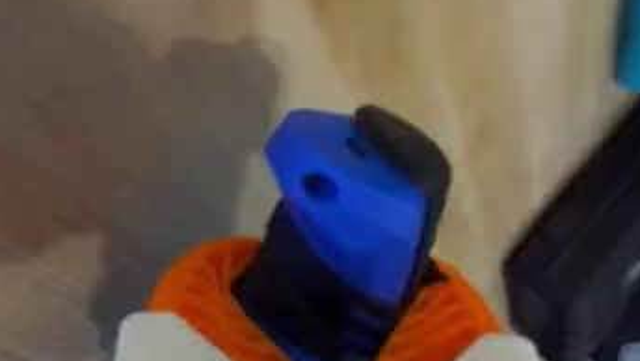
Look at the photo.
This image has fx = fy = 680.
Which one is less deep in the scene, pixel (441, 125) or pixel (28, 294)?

pixel (28, 294)

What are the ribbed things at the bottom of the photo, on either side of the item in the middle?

The gripper's fingers

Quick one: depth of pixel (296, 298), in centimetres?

16.2

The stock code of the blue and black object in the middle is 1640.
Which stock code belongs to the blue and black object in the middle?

1640

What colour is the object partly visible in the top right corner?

The object in the top right corner is teal.

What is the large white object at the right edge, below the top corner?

It's black, not white

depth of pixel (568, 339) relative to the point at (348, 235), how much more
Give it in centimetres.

32.7

